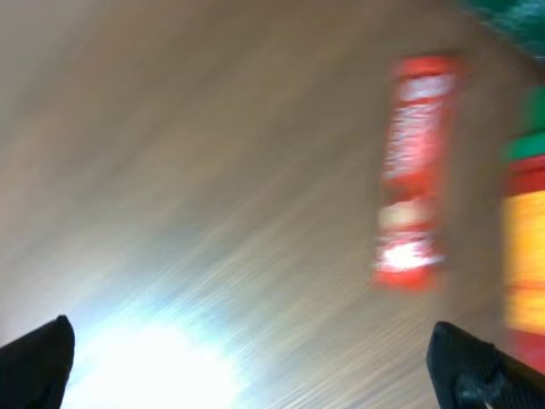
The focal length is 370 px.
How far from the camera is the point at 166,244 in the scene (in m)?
0.32

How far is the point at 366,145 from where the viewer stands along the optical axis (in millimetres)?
274

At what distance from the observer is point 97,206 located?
0.35m

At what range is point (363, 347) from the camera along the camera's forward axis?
274mm

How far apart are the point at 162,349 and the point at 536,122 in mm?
331

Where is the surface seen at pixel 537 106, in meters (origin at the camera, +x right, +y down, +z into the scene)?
(0.166, -0.062, 0.239)

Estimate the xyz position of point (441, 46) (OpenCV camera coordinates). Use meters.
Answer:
(0.116, -0.109, 0.259)

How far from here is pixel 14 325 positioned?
382 millimetres

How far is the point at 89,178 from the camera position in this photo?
0.35 m

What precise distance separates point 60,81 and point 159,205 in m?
0.17

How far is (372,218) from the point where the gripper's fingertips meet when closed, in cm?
19.6

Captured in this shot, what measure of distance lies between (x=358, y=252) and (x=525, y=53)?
0.553ft

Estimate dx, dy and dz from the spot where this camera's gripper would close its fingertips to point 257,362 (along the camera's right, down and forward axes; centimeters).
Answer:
(-0.7, 9.4, 20.4)

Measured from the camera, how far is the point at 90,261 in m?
0.35

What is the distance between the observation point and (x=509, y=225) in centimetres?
24.6

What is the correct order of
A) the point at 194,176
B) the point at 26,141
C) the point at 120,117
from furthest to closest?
1. the point at 26,141
2. the point at 120,117
3. the point at 194,176

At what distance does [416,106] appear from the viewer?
26.3 cm

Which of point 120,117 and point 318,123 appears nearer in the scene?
point 318,123

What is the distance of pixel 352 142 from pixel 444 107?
0.07 meters

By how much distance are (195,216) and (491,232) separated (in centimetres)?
22.0

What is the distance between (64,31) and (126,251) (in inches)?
8.70

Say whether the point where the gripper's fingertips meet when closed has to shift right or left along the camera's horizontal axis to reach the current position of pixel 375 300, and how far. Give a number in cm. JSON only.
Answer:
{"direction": "right", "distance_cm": 8.0}

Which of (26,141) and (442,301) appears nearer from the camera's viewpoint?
(442,301)

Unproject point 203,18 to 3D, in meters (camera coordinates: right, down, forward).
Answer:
(-0.060, -0.161, 0.314)

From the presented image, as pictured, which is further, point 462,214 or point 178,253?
point 178,253

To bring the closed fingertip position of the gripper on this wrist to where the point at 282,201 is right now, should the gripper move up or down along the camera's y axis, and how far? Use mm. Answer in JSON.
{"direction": "up", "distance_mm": 37}

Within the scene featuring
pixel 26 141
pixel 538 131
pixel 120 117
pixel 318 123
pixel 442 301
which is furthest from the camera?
pixel 26 141
